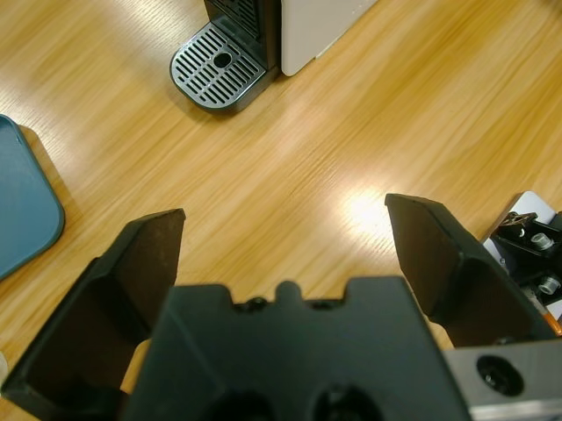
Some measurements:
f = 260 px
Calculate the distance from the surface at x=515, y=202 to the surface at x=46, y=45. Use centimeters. Roughly 56.0 cm
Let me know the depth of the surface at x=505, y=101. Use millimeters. Roughly 298 mm
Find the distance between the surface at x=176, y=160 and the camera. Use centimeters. Roughly 28.0 cm
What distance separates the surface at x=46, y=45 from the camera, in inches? Roughly 11.5 in
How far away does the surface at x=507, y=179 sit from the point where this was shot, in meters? Roughly 0.288 m
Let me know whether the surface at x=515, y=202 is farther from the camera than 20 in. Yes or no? No
